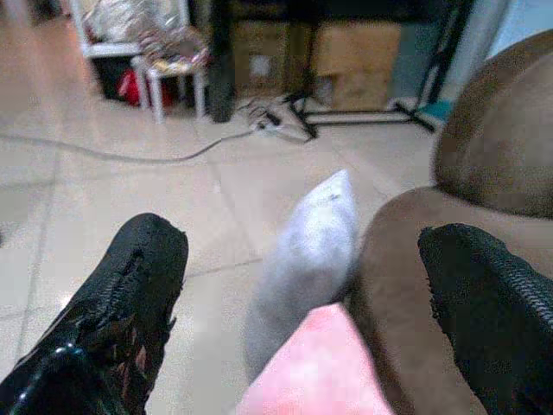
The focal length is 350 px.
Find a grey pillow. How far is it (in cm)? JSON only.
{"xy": [307, 251], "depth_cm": 48.1}
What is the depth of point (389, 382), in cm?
37.5
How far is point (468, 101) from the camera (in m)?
0.57
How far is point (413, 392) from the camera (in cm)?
34.9
